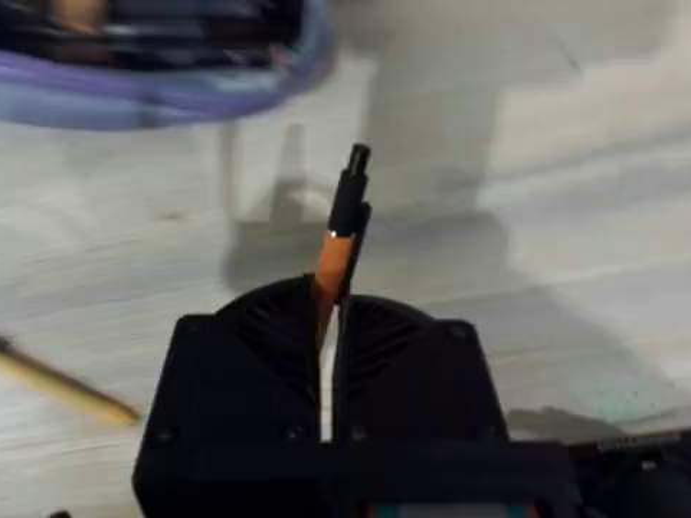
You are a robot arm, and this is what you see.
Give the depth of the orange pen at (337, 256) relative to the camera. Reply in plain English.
In this image, the depth of the orange pen at (337, 256) is roughly 19.1 cm.
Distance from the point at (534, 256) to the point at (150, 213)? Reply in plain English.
A string stretched from the point at (150, 213) to the point at (534, 256) would measure 19.6 cm.
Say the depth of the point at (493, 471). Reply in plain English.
From the lens, the point at (493, 471) is about 10.9 cm away.
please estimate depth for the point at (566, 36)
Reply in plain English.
The point at (566, 36) is at a depth of 23.6 cm.
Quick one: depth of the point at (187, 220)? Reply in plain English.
Measured from the camera, the point at (187, 220) is 26.5 cm away.
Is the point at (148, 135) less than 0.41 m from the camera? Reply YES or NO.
YES
